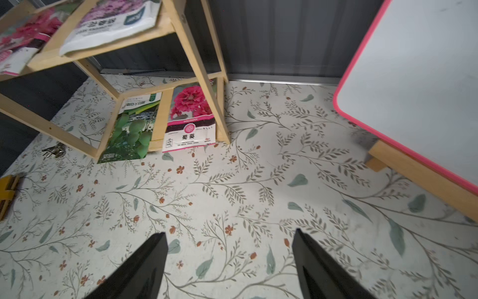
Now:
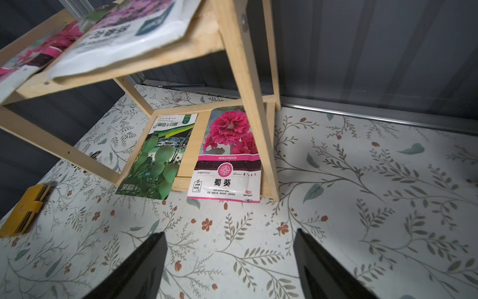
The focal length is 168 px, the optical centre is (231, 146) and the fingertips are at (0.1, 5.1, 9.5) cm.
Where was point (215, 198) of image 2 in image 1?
[184, 148]
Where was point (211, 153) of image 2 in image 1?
[177, 119]
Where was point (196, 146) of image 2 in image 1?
[164, 116]
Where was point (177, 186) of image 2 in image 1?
[153, 146]
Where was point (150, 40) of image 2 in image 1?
[136, 27]
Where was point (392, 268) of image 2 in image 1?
[293, 163]
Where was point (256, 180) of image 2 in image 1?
[212, 130]
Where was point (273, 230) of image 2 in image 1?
[227, 161]
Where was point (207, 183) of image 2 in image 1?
[176, 139]
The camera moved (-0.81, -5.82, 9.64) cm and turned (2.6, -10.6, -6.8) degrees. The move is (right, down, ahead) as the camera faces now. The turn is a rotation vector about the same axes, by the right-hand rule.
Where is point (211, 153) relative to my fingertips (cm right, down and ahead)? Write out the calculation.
Match in image 1: (177, 119)
Lens distortion: small, but non-square pixels can throw off triangulation
Depth by eye ≈ 28.7 cm
Right of the camera = (x - centre x) · depth / focal length = (211 - 231) · 28.7 / 168 = -3.4 cm
Down from the camera = (y - centre y) · depth / focal length = (153 - 146) · 28.7 / 168 = 1.2 cm
From the fingertips = (right, down, depth) - fingertips = (-3.4, 1.2, 28.7) - (0.1, 5.1, 9.5) = (-3.5, -3.9, 19.2) cm
Between the fingers? no
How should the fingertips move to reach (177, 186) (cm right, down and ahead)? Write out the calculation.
Match in image 1: (153, 146)
Lens distortion: small, but non-square pixels can throw off triangulation
Depth by eye ≈ 27.6 cm
Right of the camera ≈ -8.8 cm
Down from the camera ≈ 6.0 cm
From the fingertips = (right, down, depth) - fingertips = (-8.8, 6.0, 27.6) - (0.1, 5.1, 9.5) = (-8.9, 0.9, 18.1) cm
Between the fingers? no
